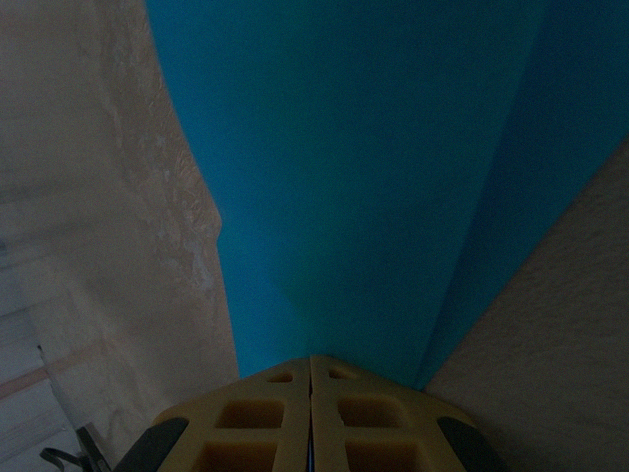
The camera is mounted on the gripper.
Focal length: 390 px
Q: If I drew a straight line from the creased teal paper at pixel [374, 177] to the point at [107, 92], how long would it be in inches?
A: About 4.4 inches apart.
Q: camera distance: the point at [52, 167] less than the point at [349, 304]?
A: no
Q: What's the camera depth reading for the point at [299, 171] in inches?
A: Depth: 3.1 inches.
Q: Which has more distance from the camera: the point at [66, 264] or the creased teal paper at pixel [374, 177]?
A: The point at [66, 264] is the farther one.
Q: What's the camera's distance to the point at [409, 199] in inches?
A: Approximately 2.5 inches.
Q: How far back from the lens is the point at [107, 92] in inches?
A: The point at [107, 92] sits about 5.3 inches away.
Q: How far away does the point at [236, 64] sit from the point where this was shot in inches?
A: Estimated at 3.2 inches.
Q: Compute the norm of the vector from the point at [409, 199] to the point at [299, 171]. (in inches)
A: Roughly 1.0 inches.
